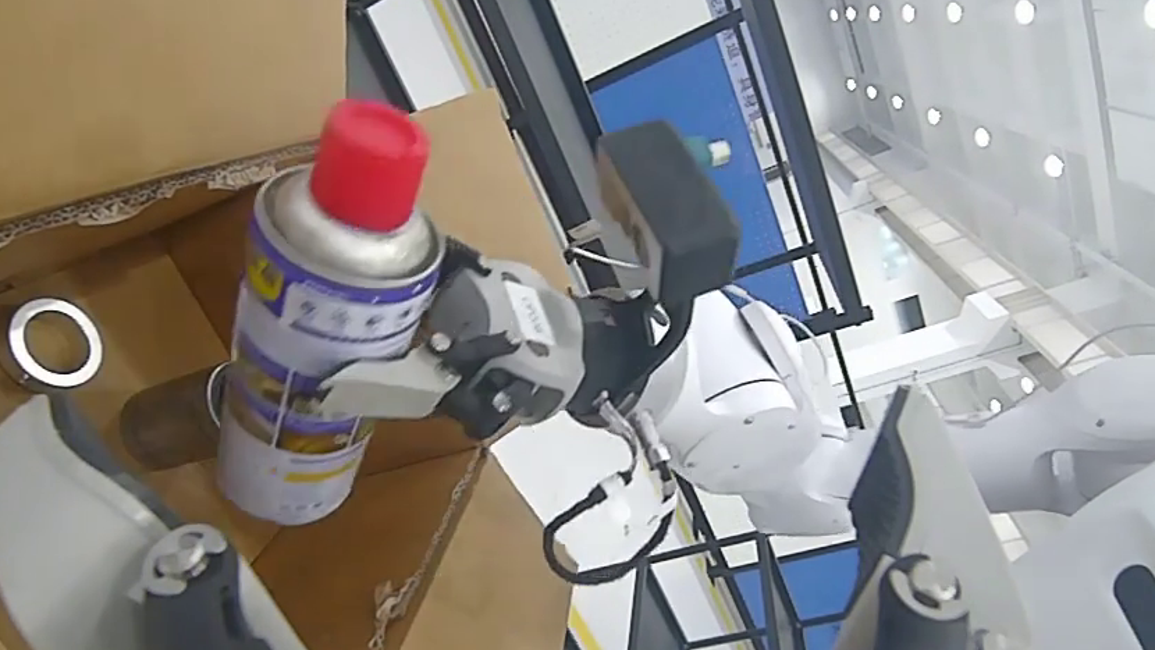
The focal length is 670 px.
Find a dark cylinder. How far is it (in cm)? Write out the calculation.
Position in the image: (164, 425)
Edge pixels: (167, 381), (185, 465)
Apparent span = √((185 - 167)² + (465 - 381)²) = 86 px
Actual span ≈ 5.0 cm
Distance from the camera = focal length · actual span / apparent span = 670 · 5.0 / 86 = 39.0 cm
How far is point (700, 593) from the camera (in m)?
3.69
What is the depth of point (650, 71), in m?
2.88
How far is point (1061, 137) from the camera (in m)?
4.92
